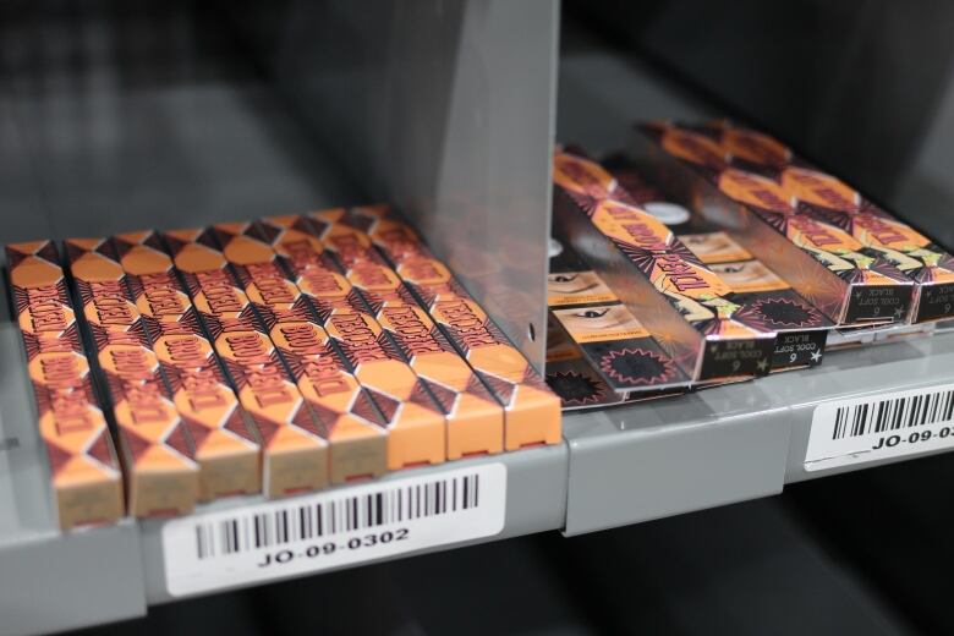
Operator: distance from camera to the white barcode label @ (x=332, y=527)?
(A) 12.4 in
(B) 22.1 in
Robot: B
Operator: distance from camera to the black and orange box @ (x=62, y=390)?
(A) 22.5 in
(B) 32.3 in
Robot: A
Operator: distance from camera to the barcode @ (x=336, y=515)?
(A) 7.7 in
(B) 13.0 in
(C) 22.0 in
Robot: C
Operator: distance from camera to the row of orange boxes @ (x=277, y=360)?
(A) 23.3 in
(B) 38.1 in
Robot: A
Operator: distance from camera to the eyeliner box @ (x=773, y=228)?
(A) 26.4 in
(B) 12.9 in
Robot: A
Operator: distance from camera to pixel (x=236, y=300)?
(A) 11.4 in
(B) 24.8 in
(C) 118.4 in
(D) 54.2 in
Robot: B
